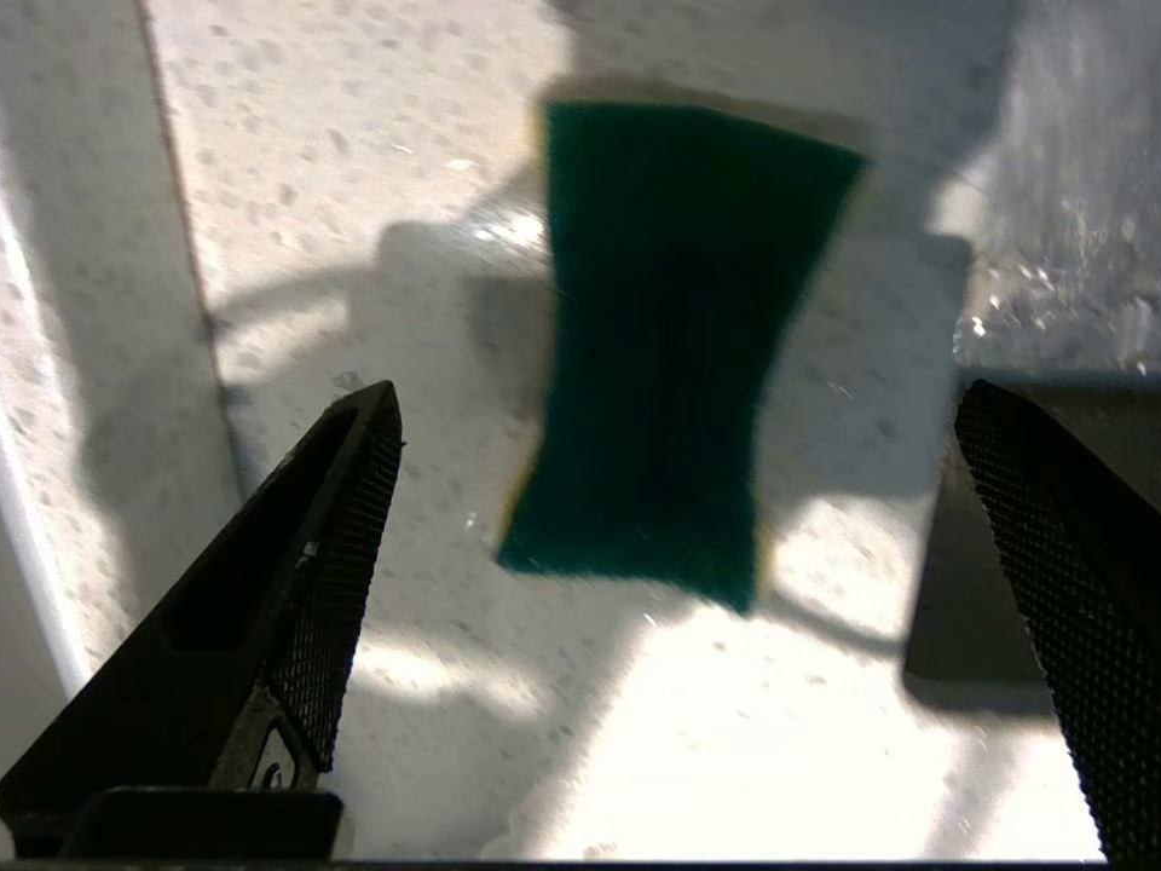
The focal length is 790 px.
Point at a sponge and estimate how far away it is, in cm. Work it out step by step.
Position in the image: (628, 488)
Opposite edges: (622, 576), (709, 109)
Apparent span = sqrt((709 - 622)**2 + (576 - 109)**2) = 475 px
True span ~ 8.9 cm
Distance = focal length * true span / apparent span = 790 * 8.9 / 475 = 14.8 cm
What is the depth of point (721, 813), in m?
0.205
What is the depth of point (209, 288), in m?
0.160
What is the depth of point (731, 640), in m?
0.183
